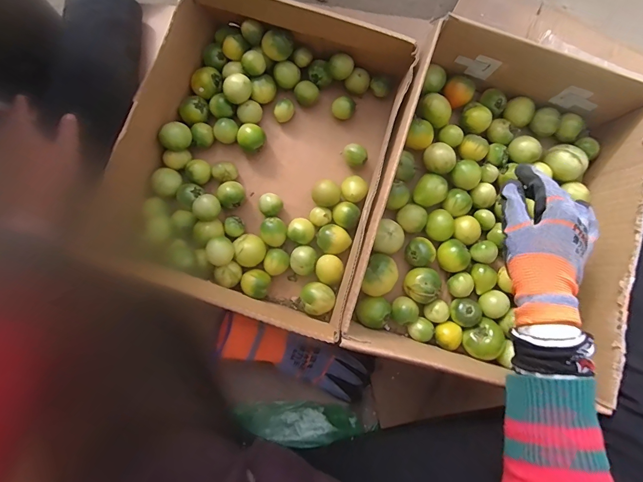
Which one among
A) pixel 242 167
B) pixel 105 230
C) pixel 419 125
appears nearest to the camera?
pixel 105 230

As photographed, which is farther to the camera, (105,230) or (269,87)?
(269,87)

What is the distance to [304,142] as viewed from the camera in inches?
19.89

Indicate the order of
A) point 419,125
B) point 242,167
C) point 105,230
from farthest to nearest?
point 242,167, point 419,125, point 105,230

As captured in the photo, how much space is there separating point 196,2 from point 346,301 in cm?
37.6

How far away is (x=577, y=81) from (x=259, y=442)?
1.753 ft

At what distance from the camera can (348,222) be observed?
1.536ft

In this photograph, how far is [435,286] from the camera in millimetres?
444

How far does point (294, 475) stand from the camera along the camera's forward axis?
385 millimetres

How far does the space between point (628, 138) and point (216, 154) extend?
0.501m

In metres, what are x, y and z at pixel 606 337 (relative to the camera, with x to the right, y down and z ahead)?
(0.289, 0.097, 0.390)

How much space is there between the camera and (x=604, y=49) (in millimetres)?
596

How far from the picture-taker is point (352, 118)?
1.650 ft

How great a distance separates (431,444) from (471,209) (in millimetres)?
273

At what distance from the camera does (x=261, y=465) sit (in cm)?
37.8

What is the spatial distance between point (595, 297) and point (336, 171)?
331mm

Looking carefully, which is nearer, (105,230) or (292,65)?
(105,230)

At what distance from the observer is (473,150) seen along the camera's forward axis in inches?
18.15

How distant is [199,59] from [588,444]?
0.551m

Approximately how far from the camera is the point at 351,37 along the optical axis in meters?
0.423

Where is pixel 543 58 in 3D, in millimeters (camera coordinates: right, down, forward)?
(254, -211, 413)

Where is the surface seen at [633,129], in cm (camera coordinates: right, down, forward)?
(36.6, -13.2, 42.6)

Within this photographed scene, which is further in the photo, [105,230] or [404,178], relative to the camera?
[404,178]
